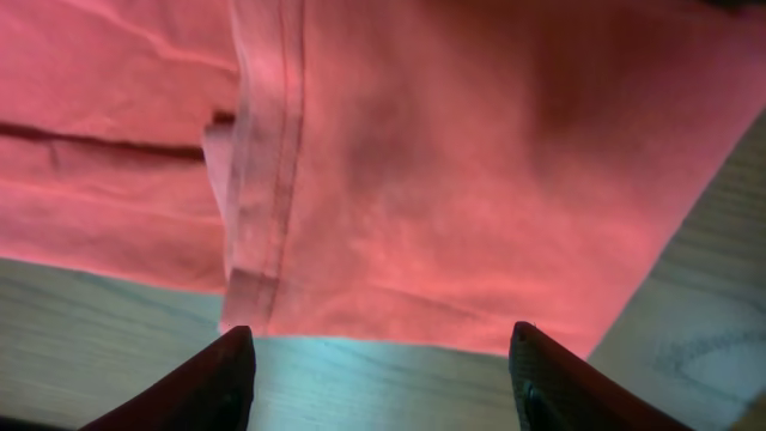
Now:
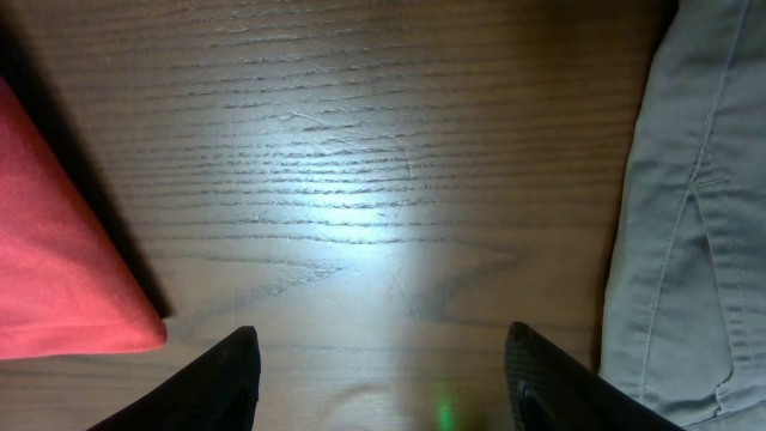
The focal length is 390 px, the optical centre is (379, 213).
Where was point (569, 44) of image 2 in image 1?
out of view
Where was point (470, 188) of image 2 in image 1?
out of view
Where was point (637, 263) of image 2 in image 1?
out of view
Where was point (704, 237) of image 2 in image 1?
out of view
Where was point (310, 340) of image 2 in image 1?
hidden
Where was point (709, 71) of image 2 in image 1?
out of view
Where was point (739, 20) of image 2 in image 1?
out of view
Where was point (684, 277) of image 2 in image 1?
out of view
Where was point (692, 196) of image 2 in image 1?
out of view
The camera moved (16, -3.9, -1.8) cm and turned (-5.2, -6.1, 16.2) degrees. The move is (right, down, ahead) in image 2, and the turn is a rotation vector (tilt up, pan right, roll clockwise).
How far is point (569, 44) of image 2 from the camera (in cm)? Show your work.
Match in image 1: out of view, so can't triangulate
Estimated depth ≈ 13.4 cm
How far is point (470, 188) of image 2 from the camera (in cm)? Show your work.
Match in image 1: out of view, so can't triangulate
Estimated depth ≈ 16.6 cm
